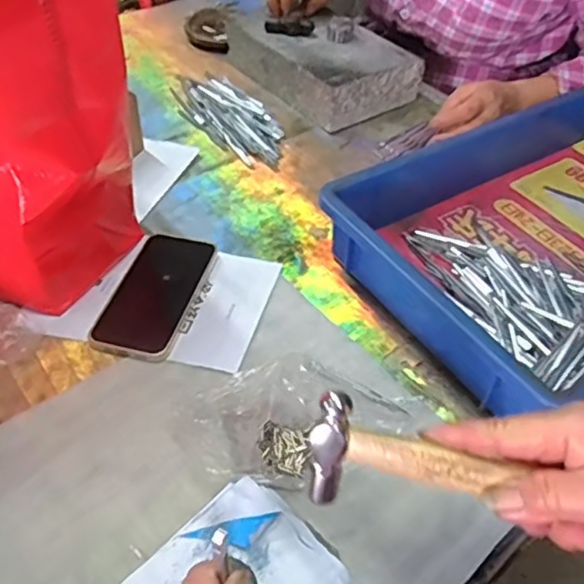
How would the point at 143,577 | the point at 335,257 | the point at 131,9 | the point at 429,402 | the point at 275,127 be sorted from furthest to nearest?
1. the point at 131,9
2. the point at 275,127
3. the point at 335,257
4. the point at 429,402
5. the point at 143,577

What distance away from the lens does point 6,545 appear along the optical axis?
40.2 cm

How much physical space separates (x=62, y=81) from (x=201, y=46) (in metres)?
0.517

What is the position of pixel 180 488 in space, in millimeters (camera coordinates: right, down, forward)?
(-81, 143, 438)

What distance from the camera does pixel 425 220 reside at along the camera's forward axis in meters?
0.652

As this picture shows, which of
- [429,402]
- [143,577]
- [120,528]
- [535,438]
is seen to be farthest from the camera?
[429,402]

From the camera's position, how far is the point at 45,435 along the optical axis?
455mm

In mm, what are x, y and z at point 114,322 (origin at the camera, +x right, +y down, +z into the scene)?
(-157, 26, 536)

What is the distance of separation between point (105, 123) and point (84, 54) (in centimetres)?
6.2

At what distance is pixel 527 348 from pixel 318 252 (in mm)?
218

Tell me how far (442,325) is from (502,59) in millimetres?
526

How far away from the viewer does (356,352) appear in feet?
1.736

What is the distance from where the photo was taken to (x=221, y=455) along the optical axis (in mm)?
442

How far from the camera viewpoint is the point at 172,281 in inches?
22.64

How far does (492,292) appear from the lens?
1.818ft

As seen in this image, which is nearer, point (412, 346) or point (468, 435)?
point (468, 435)

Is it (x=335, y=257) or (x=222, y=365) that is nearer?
(x=222, y=365)

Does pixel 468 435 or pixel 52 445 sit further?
pixel 52 445

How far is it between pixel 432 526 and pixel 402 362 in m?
0.145

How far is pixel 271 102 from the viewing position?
819mm

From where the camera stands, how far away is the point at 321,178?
2.298ft

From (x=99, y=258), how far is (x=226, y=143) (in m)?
0.245

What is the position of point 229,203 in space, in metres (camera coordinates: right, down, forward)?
(-0.067, -0.095, 0.660)
